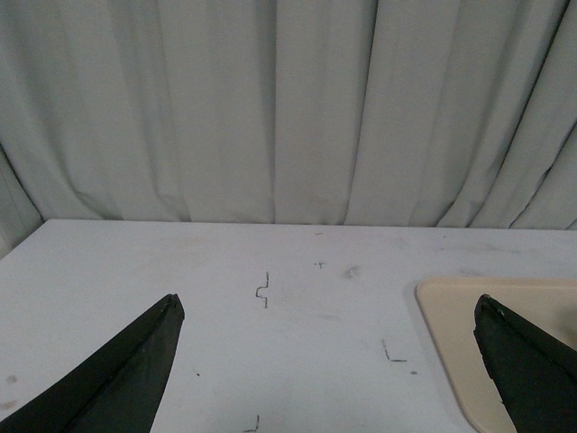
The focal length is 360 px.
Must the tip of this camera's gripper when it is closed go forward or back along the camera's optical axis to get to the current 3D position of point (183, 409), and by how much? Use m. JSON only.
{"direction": "forward", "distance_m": 0.235}

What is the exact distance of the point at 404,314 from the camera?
1.468 ft

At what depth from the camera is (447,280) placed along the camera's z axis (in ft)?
1.617

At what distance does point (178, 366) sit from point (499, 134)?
0.514 m

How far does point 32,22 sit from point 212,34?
22.4 cm

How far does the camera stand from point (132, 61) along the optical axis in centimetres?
46.1

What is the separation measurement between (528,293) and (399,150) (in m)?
0.261

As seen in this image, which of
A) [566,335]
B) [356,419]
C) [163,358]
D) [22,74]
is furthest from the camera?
[22,74]

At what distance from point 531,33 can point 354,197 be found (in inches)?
11.90

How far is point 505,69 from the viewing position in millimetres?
458

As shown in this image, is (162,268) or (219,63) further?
(162,268)

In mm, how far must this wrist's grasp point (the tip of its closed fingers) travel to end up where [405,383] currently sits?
319

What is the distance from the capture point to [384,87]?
465 millimetres

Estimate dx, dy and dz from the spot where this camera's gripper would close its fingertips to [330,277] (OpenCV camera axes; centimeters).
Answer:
(5.0, 5.7, 40.5)

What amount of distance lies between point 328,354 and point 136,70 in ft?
1.402

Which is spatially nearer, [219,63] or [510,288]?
[219,63]

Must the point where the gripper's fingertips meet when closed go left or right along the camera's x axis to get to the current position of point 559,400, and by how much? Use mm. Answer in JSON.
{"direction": "right", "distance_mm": 47}

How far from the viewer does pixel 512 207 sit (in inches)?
23.12

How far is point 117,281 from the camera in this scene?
493 millimetres

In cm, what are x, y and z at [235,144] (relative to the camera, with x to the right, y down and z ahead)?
(-7.6, -11.2, 52.2)

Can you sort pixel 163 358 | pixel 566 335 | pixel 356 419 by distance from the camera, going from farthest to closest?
1. pixel 566 335
2. pixel 356 419
3. pixel 163 358

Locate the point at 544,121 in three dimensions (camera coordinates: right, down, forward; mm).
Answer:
(348, -137, 485)

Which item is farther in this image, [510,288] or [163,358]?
[510,288]

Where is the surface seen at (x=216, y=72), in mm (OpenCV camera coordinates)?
(-92, -192, 463)

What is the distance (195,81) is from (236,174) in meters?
0.146

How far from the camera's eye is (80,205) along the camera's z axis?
0.606m

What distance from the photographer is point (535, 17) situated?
0.422m
